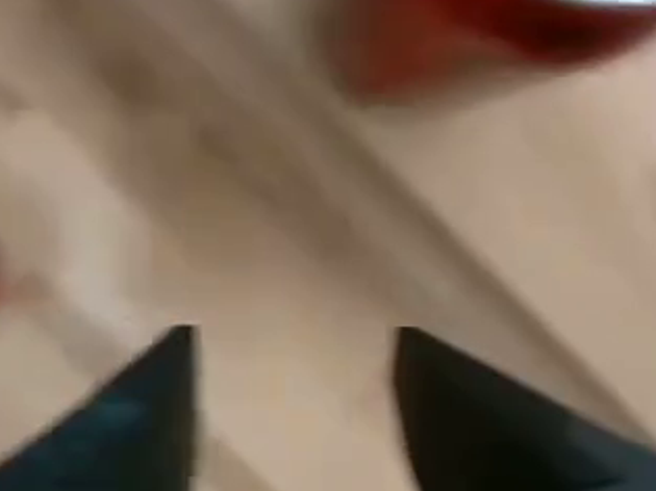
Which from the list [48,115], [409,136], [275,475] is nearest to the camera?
[409,136]

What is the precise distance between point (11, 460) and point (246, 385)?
0.21 m

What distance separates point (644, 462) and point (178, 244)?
0.22m

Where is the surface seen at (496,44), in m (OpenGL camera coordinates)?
(0.030, 0.036, -0.126)

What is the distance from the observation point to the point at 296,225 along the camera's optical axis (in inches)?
10.60

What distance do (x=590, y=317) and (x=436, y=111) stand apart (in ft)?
0.29

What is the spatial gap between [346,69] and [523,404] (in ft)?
0.52

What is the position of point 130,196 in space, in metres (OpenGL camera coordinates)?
(-0.078, 0.019, -0.259)

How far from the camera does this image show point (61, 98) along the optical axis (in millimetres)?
252

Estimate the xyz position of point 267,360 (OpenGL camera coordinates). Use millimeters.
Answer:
(-25, -46, -272)

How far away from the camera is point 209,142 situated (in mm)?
262

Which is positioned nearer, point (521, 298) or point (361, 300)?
point (521, 298)

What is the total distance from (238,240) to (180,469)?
184mm

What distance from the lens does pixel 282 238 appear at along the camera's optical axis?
0.27m

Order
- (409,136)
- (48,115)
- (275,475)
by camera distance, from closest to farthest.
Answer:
(409,136) → (48,115) → (275,475)

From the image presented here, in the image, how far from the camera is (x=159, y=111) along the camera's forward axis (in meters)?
0.26

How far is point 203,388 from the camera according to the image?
0.27m

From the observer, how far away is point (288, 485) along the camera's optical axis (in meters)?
0.28

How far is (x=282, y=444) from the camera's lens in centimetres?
27.5

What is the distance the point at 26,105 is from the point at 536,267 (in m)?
0.20

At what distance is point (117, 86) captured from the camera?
25.5cm

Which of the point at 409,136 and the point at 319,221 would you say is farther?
the point at 319,221
